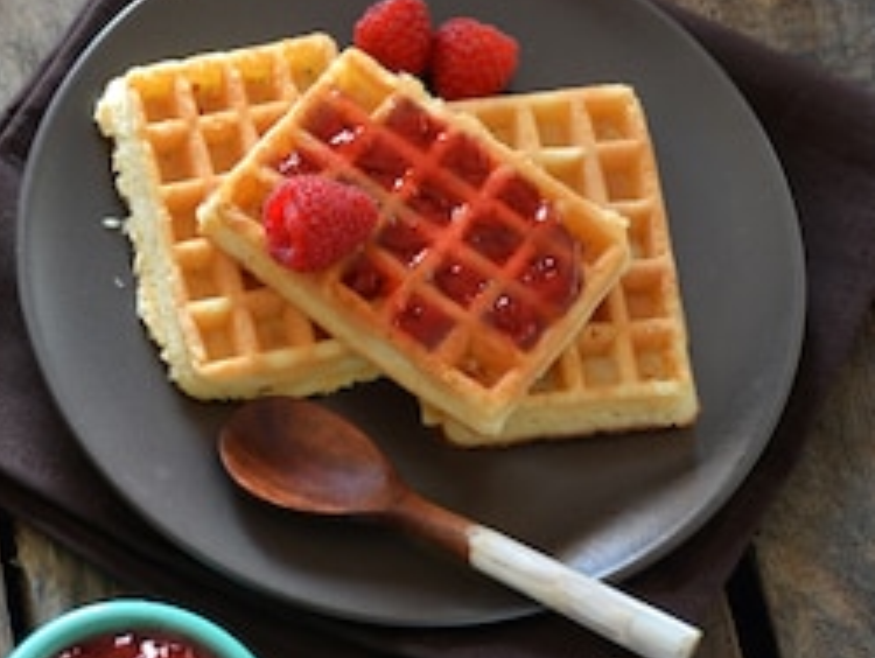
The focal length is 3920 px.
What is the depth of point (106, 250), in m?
0.974
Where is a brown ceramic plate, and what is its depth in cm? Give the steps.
Pixel: (488, 488)
Edges: (19, 250), (803, 299)
Apparent span = sqrt((803 - 19)^2 + (299 - 250)^2) = 786 px
Physical span: about 19.4 cm
Depth = focal length * physical span / apparent span = 3920 * 19.4 / 786 = 96.8 cm
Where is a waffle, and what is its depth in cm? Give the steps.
Pixel: (432, 243)
Edges: (274, 127), (568, 341)
Apparent span = sqrt((568 - 274)^2 + (341 - 127)^2) = 364 px
Physical span: about 8.9 cm
Depth = focal length * physical span / apparent span = 3920 * 8.9 / 364 = 95.8 cm
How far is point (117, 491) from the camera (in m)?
0.940
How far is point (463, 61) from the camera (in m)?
0.987
